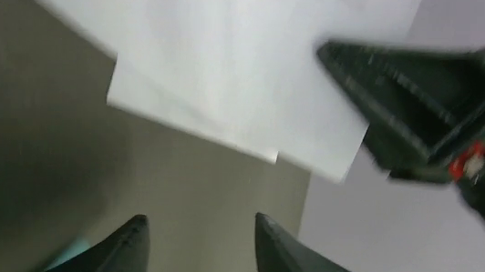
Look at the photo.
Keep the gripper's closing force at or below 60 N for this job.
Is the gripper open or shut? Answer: Open
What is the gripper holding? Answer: Nothing
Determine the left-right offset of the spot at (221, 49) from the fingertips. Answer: Right: 0.5 inches.
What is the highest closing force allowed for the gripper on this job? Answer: The highest closing force allowed is 60 N.
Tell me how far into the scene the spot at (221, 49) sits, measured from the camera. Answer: 7.2 inches.
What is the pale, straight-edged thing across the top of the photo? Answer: It looks like flat white sheets or panels with overlapping edges, but it is too blurry to name for sure.
